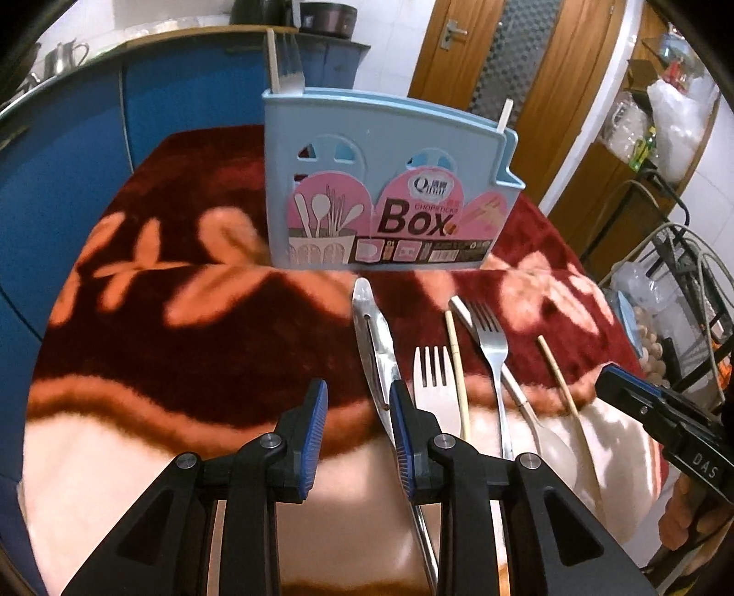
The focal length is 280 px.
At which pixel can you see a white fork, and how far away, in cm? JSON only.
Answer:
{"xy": [433, 389], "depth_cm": 15.1}

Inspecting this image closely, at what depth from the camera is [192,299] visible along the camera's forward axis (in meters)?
0.16

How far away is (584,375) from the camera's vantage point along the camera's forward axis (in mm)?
181

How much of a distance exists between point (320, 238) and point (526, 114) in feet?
4.80

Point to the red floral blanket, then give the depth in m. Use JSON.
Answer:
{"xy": [183, 275], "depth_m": 0.165}

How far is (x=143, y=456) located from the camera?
98 millimetres

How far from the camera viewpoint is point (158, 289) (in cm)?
15.4

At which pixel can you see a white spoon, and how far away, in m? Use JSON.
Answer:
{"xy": [546, 435], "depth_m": 0.143}

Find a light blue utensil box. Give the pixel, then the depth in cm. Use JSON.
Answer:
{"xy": [390, 183], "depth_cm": 15.2}

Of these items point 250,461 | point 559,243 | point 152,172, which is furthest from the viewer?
point 559,243

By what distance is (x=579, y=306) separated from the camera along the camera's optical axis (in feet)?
0.77

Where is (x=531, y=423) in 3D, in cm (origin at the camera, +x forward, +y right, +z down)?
(14.7, 10.9, 7.0)

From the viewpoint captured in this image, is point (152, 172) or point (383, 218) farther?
point (152, 172)

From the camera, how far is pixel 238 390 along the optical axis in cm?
13.1

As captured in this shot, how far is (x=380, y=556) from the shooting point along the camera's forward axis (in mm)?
96

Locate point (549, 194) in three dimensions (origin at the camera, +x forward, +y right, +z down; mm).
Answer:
(1172, 1012, -642)

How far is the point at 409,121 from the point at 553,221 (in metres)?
1.40

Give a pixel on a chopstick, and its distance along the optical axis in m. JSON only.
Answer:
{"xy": [456, 366], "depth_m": 0.159}

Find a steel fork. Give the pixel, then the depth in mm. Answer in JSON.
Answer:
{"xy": [493, 348], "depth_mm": 168}

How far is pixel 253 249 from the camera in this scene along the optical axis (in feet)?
0.69

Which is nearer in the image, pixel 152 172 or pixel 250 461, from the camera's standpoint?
pixel 250 461

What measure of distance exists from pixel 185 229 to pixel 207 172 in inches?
3.86

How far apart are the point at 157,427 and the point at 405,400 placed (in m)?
0.12
